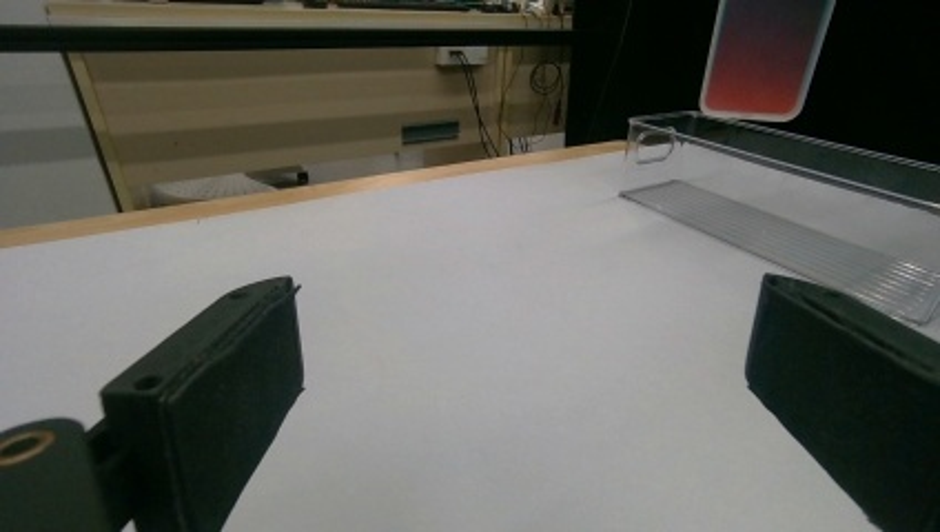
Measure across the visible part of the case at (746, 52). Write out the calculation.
True span ≈ 7.5 cm
Edge pixels: (710, 45), (814, 66)
Span in the image = √((814 - 710)² + (66 - 45)²) = 106 px
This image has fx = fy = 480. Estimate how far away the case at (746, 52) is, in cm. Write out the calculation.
Depth = focal length × true span / span in the image = 480 × 7.5 / 106 = 34.0 cm
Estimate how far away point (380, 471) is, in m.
0.189
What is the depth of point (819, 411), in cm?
7.5
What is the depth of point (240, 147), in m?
1.307
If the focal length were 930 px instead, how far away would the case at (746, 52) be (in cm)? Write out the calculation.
Depth = focal length × true span / span in the image = 930 × 7.5 / 106 = 65.8 cm
